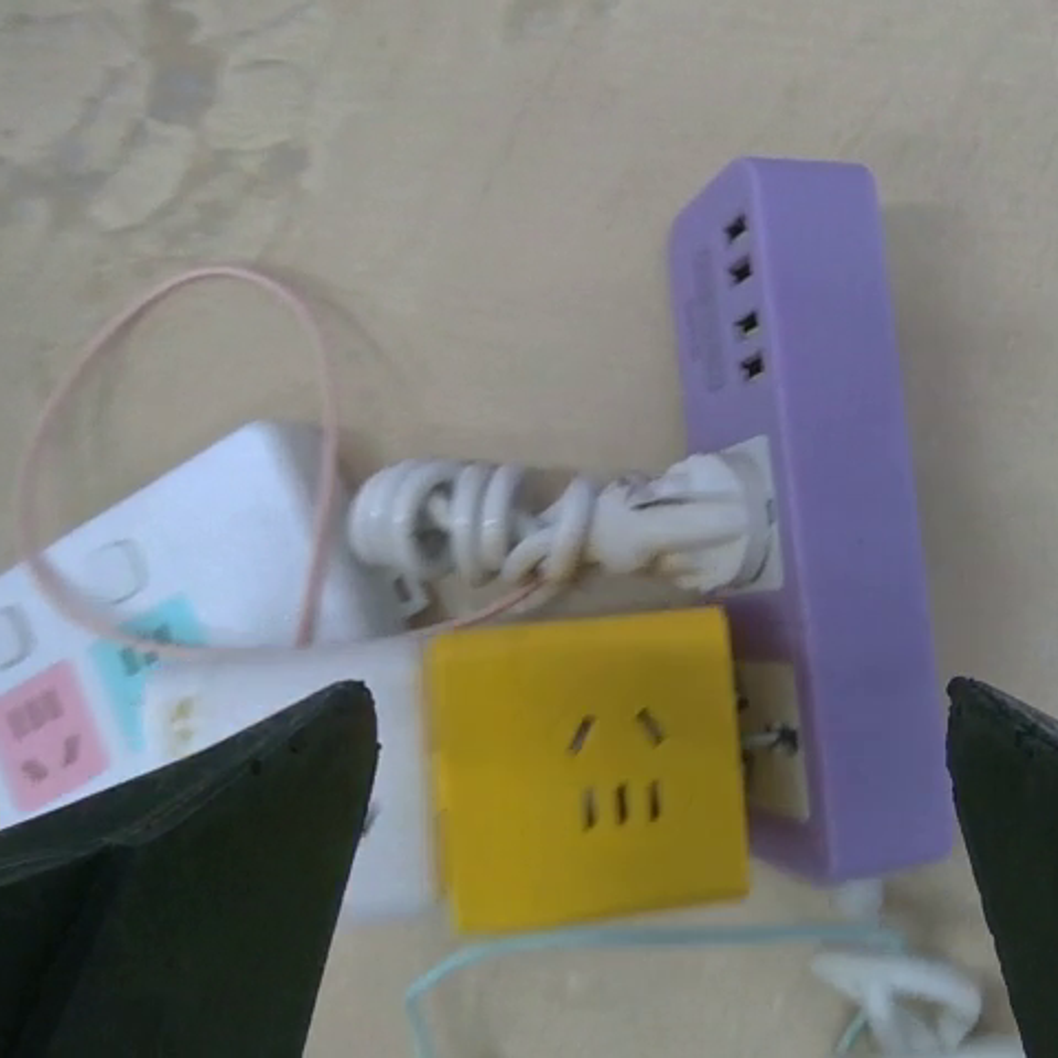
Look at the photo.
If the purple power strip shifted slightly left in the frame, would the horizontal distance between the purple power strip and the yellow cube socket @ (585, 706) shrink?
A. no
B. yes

B. yes

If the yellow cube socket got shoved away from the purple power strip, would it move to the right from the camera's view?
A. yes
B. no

B. no

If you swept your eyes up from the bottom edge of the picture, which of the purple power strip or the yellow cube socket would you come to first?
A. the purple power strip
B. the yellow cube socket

B. the yellow cube socket

